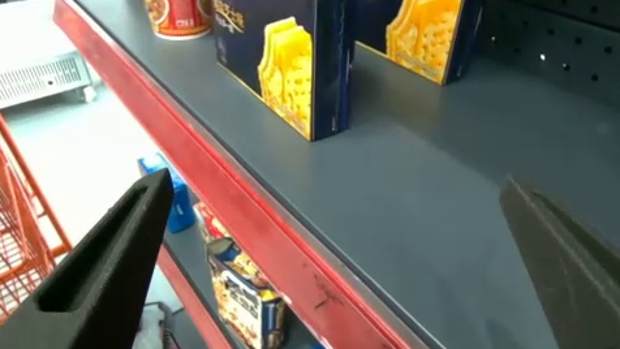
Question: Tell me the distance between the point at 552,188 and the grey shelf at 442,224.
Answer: 0.093 m

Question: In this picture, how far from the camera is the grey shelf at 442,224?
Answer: 0.270 m

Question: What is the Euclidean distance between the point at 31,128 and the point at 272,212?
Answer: 1.696 m

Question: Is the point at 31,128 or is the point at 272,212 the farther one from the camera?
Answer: the point at 31,128

